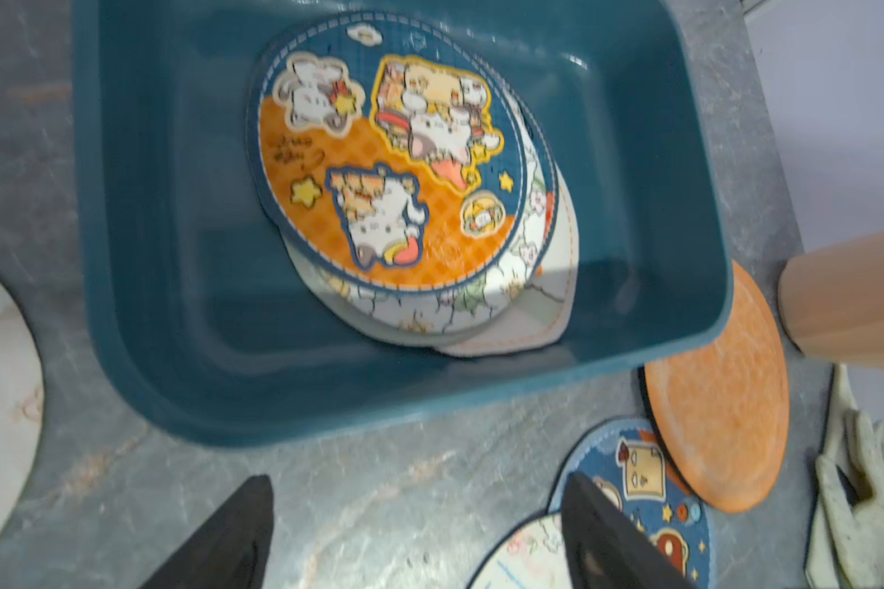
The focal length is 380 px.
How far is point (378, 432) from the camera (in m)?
0.22
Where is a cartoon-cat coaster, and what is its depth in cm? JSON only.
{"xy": [394, 166], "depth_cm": 22.7}
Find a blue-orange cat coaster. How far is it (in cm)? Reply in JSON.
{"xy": [621, 457], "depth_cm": 28.2}
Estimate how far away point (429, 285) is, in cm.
22.7
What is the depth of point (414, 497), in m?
0.22
